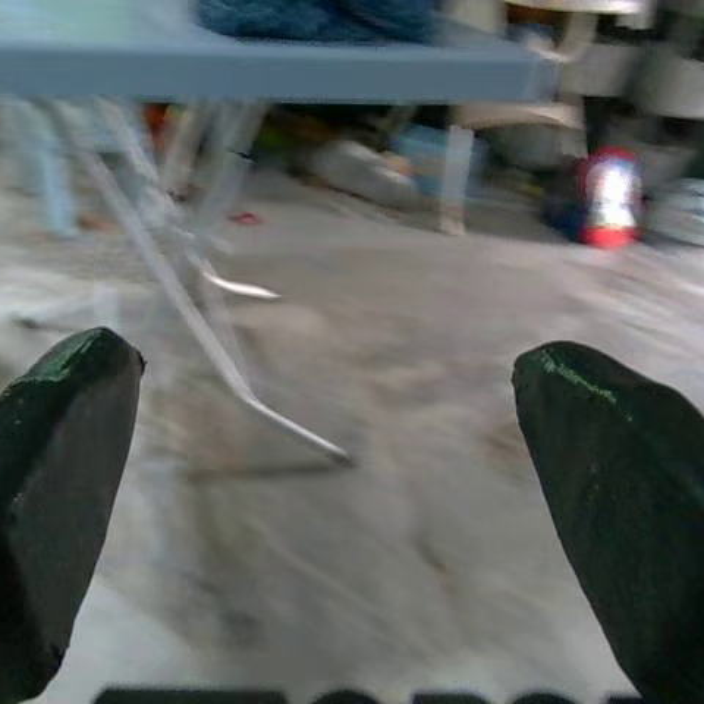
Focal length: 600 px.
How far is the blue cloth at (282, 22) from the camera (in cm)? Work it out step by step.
True size ≈ 23.5 cm
Endpoints: (200, 22), (433, 22)
Size in the image = 433 − 200 = 233 px
Distance from the camera = focal length × true size / size in the image = 600 × 23.5 / 233 = 60.5 cm
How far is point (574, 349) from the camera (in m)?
0.093
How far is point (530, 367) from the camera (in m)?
0.098
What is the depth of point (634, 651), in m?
0.071
